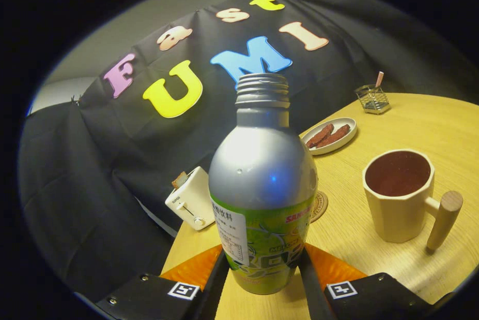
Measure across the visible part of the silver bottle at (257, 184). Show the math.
Actual size ≈ 5.6 cm
Opposite edges: (210, 193), (316, 173)
Size in the image = sqrt((316 - 210)^2 + (193 - 173)^2) = 108 px
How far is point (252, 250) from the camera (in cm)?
9.2
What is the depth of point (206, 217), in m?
0.451
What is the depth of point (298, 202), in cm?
8.0
